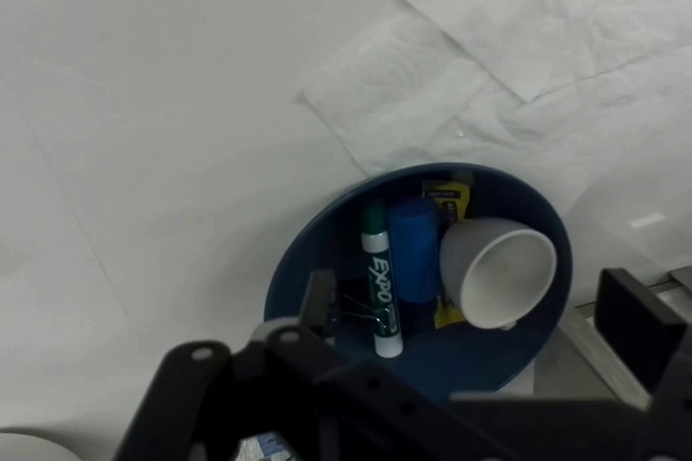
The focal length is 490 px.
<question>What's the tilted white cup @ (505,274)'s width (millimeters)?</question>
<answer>66 millimeters</answer>
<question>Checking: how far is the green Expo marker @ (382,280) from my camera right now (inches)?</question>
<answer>12.0 inches</answer>
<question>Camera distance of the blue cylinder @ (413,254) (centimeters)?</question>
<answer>30.0 centimeters</answer>
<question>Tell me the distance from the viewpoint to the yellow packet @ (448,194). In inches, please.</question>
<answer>11.7 inches</answer>
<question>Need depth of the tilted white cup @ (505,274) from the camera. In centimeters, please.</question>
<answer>28.8 centimeters</answer>
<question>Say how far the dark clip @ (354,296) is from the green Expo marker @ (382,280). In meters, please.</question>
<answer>0.030 meters</answer>
